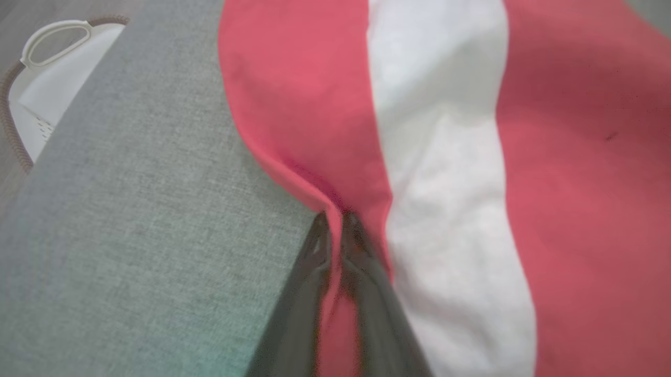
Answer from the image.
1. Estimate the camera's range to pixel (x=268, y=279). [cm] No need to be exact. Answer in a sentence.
Looking through the camera, pixel (x=268, y=279) is about 9 cm away.
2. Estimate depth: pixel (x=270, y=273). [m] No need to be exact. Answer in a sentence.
Along the camera's viewing axis, pixel (x=270, y=273) is 0.09 m out.
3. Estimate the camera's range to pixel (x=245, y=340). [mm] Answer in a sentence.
Along the camera's viewing axis, pixel (x=245, y=340) is 93 mm out.
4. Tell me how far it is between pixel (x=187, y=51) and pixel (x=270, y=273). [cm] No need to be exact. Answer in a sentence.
The actual distance between pixel (x=187, y=51) and pixel (x=270, y=273) is close to 12 cm.
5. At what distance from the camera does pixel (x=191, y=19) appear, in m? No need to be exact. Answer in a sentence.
From where the picture was taken, pixel (x=191, y=19) is about 0.13 m away.
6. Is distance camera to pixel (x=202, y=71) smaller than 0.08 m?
No.
